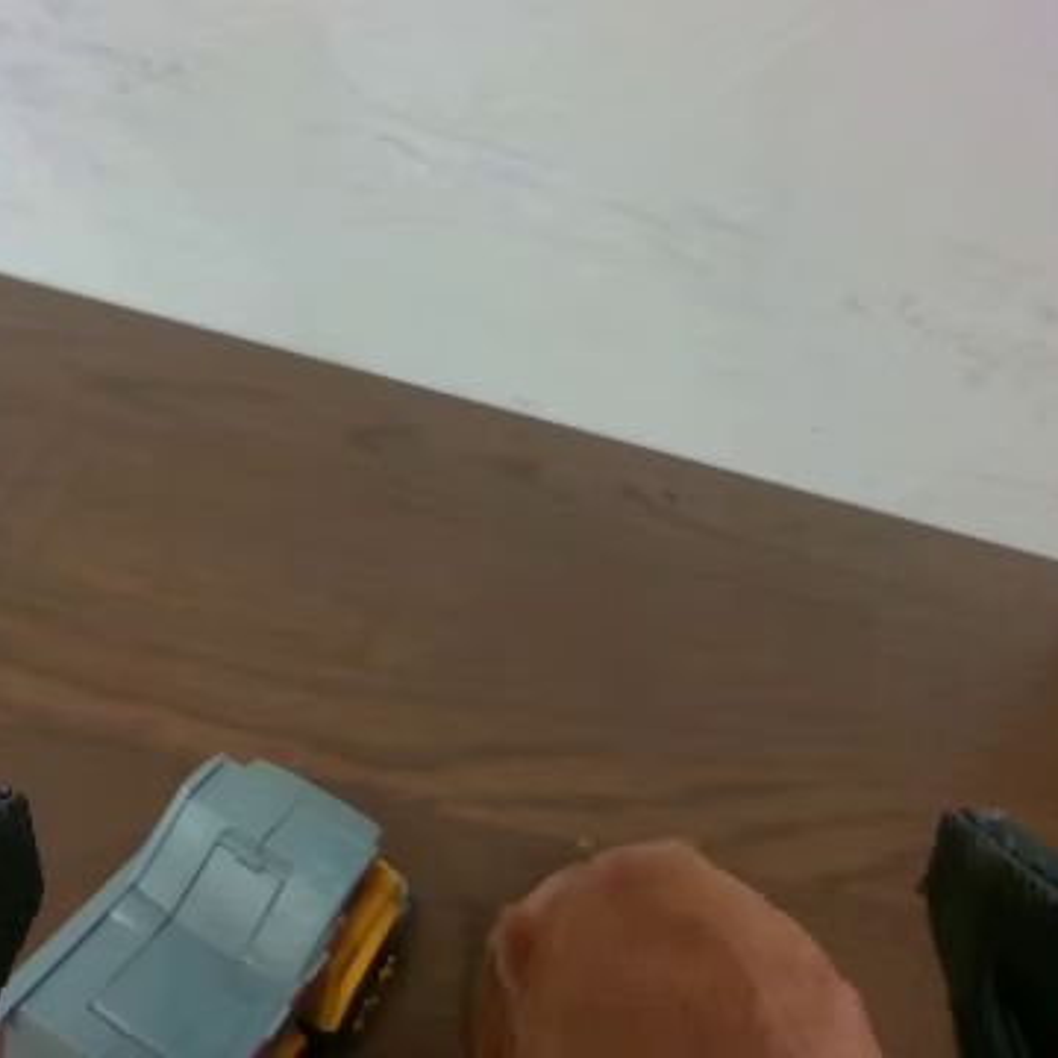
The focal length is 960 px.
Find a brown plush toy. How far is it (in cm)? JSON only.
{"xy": [648, 959], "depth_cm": 20.8}
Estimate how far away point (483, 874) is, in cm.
30.7
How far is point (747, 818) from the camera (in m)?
0.36
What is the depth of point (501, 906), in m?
0.30
